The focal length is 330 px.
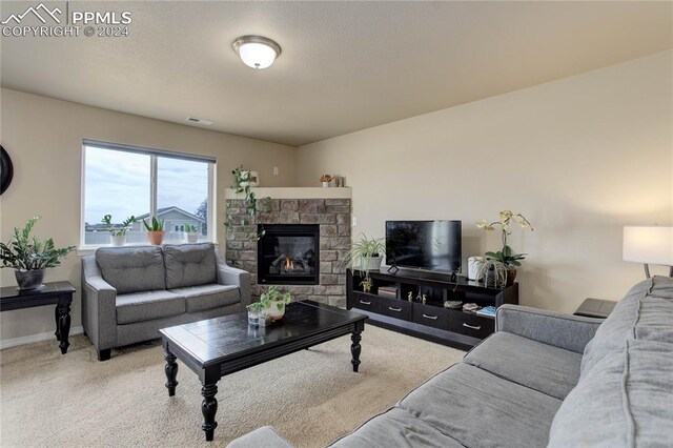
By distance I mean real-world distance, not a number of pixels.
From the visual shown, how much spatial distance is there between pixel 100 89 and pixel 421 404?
3.71 meters

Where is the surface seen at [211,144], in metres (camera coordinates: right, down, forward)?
(-1.72, -1.10, 4.59)

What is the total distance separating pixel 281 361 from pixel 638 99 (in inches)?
138

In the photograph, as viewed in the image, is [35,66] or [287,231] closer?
[35,66]

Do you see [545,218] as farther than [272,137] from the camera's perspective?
No

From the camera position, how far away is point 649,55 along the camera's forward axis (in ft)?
8.25

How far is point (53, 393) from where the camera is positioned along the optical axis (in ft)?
7.45

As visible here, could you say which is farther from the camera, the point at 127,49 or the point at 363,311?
the point at 363,311

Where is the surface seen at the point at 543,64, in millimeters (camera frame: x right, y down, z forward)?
(1652, -1274, 2656)

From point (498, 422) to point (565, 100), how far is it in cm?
286

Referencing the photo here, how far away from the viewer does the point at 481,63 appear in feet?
8.65

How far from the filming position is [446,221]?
3406 mm

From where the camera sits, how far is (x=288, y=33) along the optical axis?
2.20 metres

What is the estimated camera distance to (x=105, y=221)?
12.3ft

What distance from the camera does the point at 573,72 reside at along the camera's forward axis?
9.15 ft

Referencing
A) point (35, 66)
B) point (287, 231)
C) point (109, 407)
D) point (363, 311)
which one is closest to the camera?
point (109, 407)

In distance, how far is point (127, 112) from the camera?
3791 mm

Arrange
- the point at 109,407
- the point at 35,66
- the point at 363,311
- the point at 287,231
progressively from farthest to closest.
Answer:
1. the point at 287,231
2. the point at 363,311
3. the point at 35,66
4. the point at 109,407

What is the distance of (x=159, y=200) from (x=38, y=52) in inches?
79.3

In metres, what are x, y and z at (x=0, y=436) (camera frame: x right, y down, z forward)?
(-1.85, 1.17, 1.83)

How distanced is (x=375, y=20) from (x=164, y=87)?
211 cm

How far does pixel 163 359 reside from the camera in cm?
285

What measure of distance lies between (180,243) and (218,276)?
2.35ft
